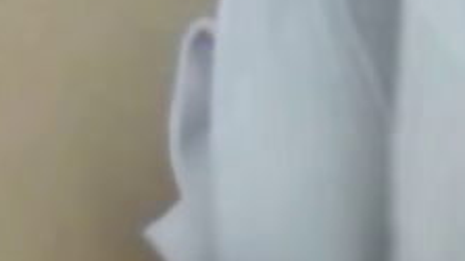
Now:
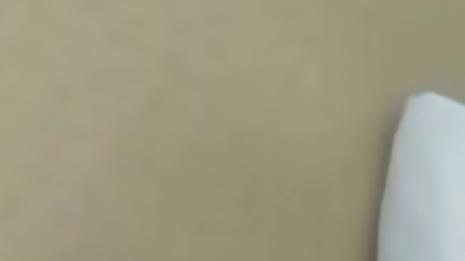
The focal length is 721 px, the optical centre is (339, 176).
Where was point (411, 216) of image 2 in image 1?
out of view
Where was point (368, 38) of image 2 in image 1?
out of view
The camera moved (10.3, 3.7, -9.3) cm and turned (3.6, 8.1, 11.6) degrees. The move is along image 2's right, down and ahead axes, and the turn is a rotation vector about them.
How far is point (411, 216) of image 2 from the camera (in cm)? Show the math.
In image 1: out of view, so can't triangulate
Depth by eye ~ 34.9 cm
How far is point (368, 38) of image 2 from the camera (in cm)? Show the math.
In image 1: out of view, so can't triangulate
Depth by eye ~ 38.1 cm
